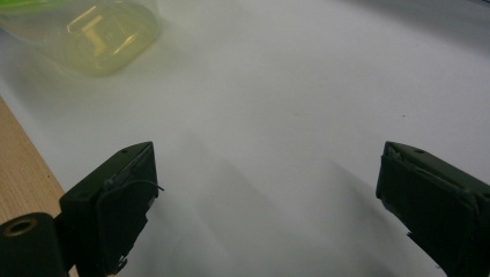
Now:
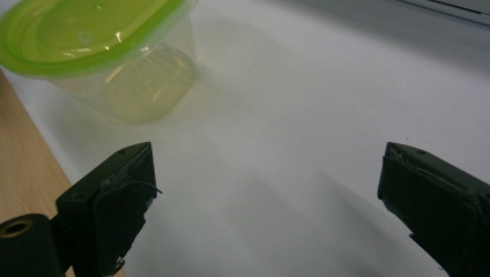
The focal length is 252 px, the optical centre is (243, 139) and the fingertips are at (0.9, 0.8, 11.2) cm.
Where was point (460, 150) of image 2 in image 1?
[459, 130]
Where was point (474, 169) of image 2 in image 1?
[474, 152]
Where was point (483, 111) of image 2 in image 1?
[482, 90]
